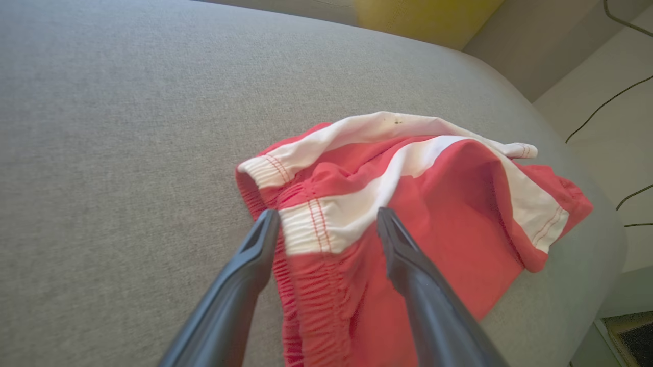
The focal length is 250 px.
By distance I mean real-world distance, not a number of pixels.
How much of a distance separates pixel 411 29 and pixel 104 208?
65.9 centimetres

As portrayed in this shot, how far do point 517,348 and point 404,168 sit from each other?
17.6 cm

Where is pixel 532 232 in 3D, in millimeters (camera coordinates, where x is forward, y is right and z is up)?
(195, 163, -31)

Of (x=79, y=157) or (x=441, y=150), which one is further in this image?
(x=441, y=150)

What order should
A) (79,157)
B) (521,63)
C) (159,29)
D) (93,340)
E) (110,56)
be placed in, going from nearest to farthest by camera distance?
1. (93,340)
2. (79,157)
3. (110,56)
4. (159,29)
5. (521,63)

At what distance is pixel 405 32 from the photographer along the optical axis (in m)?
0.56

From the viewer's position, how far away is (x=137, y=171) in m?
0.13

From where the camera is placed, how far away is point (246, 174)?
137 mm

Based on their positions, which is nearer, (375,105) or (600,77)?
(375,105)

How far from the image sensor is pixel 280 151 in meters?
0.14

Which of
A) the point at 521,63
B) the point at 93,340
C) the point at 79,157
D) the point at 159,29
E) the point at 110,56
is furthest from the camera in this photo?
the point at 521,63

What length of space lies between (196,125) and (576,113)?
0.98 meters

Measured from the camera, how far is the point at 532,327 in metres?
0.21

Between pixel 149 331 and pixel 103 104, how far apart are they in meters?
0.14

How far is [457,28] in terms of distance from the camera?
0.60 meters

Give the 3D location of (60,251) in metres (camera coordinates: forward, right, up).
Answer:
(0.104, -0.119, -0.025)

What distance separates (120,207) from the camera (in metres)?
0.12

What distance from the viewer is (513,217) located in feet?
0.63

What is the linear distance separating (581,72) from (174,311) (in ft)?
3.39

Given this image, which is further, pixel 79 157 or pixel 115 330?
pixel 79 157

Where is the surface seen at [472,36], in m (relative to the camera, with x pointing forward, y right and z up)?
(0.650, 0.385, 0.422)

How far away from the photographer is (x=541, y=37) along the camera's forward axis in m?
0.55

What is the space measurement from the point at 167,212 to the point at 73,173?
0.05m
